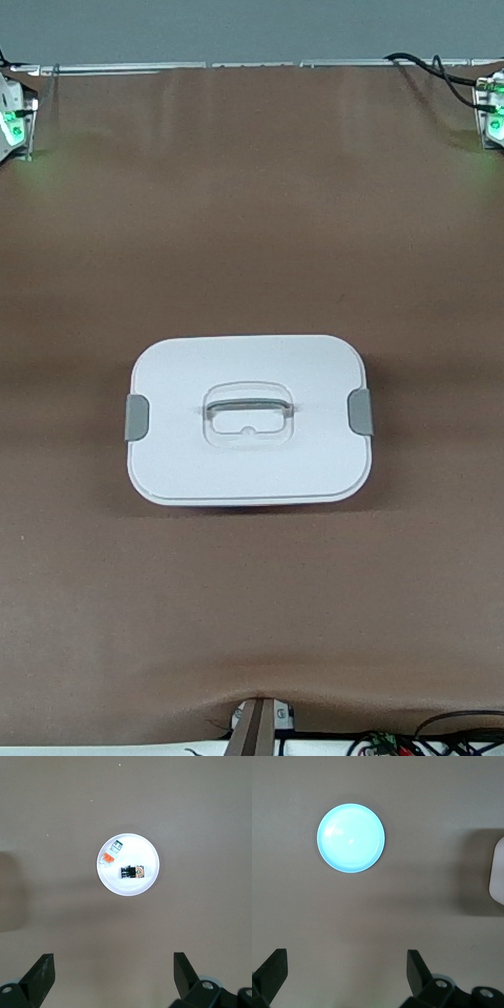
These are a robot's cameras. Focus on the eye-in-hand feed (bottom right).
Robot, how far are your fingertips from the blue plate at x=350, y=838? Round it. Tell me briefly.
Measured from the fingertips, the blue plate at x=350, y=838 is 0.45 meters away.
